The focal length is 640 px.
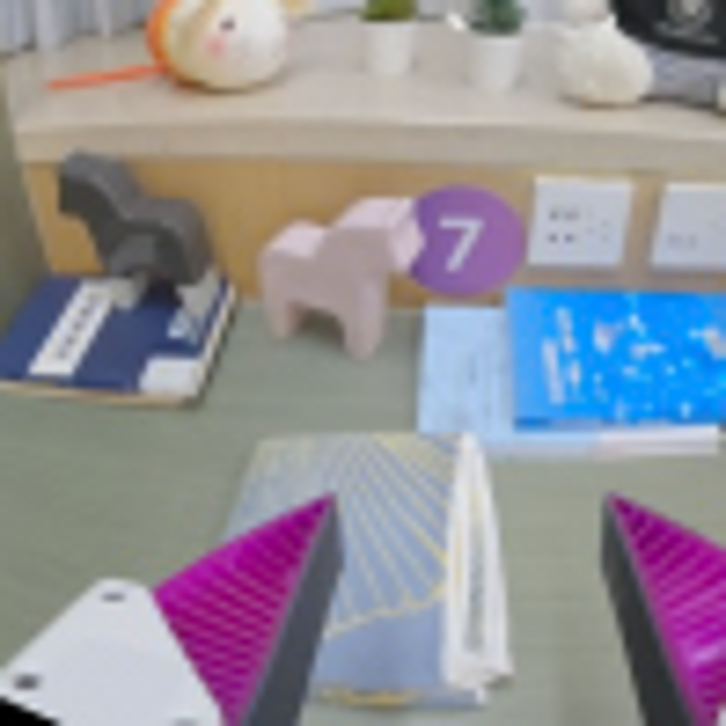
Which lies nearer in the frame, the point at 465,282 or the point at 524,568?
the point at 524,568

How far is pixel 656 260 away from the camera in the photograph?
56.0 cm

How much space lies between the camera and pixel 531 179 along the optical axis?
1.741ft

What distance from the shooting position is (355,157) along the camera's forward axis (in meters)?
0.543

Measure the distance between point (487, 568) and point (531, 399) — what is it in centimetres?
15.5

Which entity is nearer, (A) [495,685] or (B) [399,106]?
(A) [495,685]

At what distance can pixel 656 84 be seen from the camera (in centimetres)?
51.9

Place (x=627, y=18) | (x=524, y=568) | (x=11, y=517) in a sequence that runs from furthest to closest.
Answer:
(x=627, y=18) > (x=11, y=517) > (x=524, y=568)

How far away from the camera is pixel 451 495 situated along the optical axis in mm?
439

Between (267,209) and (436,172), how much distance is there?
0.163 m

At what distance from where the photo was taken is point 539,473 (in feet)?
1.563

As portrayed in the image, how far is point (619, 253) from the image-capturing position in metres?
0.559

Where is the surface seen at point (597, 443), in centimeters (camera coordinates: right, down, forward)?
(18.0, 6.7, 47.7)

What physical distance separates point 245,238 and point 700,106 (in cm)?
46.9

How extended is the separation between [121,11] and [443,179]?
2.390 ft

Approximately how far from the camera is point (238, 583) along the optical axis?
123 mm

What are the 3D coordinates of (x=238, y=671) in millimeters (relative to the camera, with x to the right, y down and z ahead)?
(-22, 52, 96)

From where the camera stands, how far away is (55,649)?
9.0 centimetres

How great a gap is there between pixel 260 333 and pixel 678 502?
405mm

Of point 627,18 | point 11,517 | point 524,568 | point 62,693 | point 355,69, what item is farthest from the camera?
point 355,69

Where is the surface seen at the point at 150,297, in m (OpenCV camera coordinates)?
(-0.216, -0.059, 0.621)

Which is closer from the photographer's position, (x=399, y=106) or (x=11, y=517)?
(x=11, y=517)

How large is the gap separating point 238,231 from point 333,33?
0.366 metres
